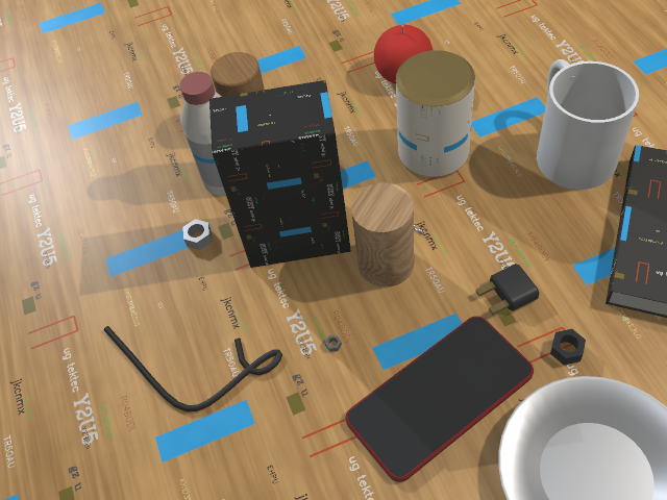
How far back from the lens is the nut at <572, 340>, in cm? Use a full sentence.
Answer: Relative to the camera, the nut at <572, 340> sits at a depth of 66.3 cm.
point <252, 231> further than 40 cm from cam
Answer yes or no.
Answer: Yes.
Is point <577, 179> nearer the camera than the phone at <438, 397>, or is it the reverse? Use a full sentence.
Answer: Depth-wise, of point <577, 179> and the phone at <438, 397>, the nearer is the phone at <438, 397>.
